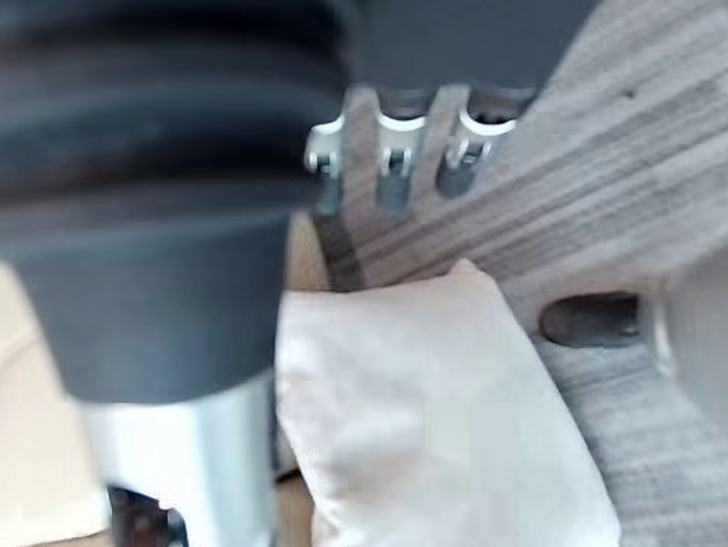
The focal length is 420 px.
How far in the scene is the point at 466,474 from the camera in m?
0.373

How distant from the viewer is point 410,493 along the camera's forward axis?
336 millimetres

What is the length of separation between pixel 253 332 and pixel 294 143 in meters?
0.031

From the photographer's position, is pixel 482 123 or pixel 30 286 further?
pixel 482 123

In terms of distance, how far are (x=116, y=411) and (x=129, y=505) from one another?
2.1 centimetres

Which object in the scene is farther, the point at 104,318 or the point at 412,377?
the point at 412,377

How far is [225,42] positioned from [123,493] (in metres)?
0.077

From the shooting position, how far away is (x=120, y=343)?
61 millimetres

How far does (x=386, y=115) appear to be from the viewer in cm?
13.8

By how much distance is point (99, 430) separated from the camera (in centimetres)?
7.0

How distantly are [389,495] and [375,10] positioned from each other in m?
0.337

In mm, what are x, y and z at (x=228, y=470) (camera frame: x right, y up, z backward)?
(-25, -37, -75)

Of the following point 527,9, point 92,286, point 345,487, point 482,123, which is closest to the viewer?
point 92,286

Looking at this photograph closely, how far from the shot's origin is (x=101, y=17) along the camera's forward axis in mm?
46

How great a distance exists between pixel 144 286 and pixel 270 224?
0.067 feet

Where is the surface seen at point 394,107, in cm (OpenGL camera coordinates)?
(0.9, 4.8, -12.9)

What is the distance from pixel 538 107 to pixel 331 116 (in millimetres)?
617

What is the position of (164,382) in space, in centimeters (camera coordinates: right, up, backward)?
(-3.2, -1.7, -6.4)

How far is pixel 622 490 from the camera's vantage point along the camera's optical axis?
0.512 m

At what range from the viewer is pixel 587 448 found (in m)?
0.488

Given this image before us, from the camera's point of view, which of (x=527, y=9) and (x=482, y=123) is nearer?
(x=527, y=9)

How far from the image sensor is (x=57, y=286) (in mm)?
58

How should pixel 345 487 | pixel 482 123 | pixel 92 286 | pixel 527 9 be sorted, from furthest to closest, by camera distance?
pixel 345 487 → pixel 482 123 → pixel 527 9 → pixel 92 286
